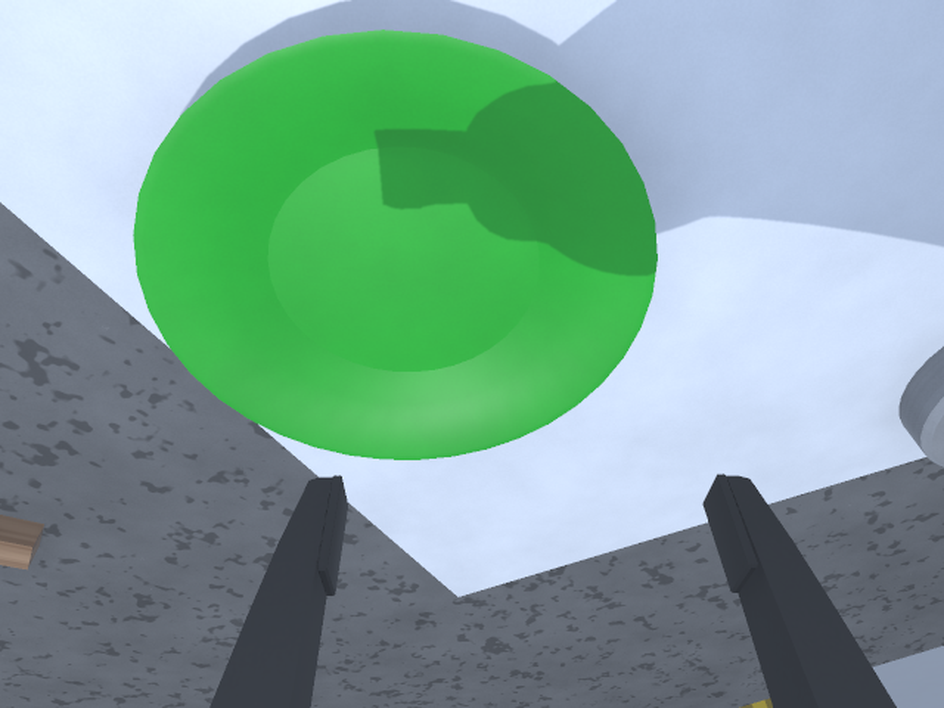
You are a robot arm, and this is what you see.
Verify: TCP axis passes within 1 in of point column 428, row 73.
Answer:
no
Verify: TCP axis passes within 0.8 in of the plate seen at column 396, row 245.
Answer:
no
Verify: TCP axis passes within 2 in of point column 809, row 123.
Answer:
no
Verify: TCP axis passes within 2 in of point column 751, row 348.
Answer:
no
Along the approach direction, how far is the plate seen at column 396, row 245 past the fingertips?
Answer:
4.1 in
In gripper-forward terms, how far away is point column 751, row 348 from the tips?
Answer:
4.4 in
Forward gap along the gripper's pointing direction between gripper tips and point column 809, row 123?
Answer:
4.5 in
